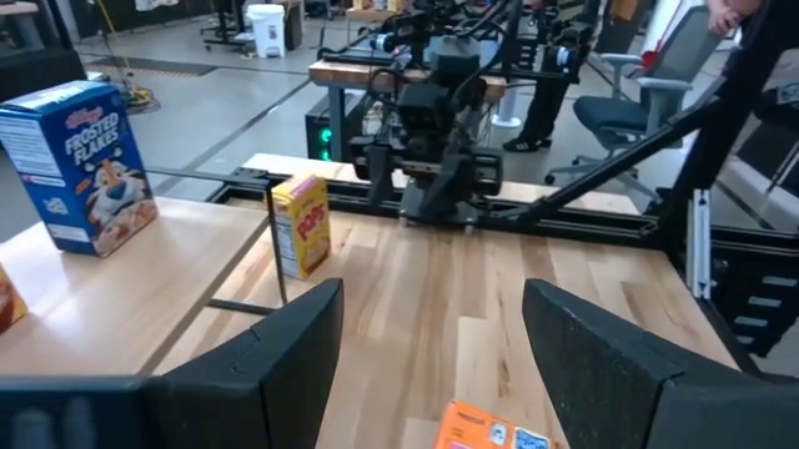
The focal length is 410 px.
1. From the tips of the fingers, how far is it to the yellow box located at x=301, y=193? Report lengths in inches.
About 16.1in from the yellow box located at x=301, y=193.
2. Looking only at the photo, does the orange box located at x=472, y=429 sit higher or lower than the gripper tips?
The orange box located at x=472, y=429 is lower in the photo.
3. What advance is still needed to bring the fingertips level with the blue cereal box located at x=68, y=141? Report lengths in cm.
I'd say 19.2cm.
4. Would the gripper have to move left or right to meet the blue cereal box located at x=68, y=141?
Looks like left.
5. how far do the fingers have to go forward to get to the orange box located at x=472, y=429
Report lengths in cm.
Roughly 9.6cm.
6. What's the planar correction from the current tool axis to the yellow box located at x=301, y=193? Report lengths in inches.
Go 5.3in left and 2.9in down.
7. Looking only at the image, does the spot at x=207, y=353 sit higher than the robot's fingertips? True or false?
False.
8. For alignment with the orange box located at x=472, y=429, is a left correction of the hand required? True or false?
false
